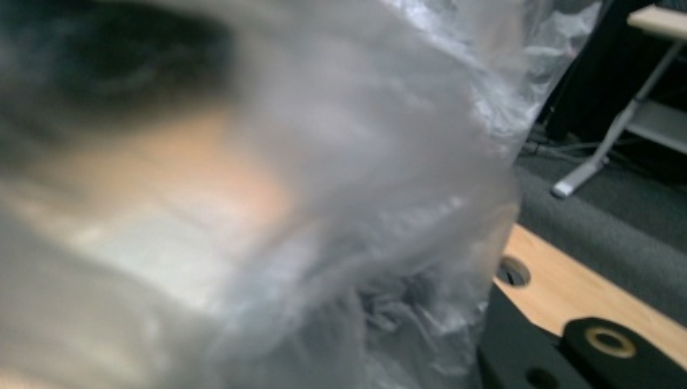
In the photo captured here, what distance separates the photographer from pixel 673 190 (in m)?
1.70

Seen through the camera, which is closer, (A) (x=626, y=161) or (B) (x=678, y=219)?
(B) (x=678, y=219)

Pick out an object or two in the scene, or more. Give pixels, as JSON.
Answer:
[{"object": "bag", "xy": [341, 201]}]

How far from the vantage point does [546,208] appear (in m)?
1.53

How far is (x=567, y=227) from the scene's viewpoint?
56.90 inches

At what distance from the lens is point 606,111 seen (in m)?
1.75

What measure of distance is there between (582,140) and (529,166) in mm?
419

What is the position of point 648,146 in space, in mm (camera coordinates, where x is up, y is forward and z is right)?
(233, 1712, 1499)

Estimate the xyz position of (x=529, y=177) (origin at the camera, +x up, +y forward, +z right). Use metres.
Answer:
(0.080, 1.682, 0.892)

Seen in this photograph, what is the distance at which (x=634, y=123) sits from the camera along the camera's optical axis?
157.3 cm

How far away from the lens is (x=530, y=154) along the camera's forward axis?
1835 millimetres

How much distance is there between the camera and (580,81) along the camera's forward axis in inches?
69.02

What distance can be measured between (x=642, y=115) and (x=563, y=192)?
47.2 cm

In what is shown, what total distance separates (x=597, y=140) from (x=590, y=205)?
0.46m

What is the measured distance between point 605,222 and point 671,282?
0.30 m

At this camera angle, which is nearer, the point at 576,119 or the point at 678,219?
the point at 678,219

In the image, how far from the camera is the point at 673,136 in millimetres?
1505

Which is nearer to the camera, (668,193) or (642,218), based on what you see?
(642,218)
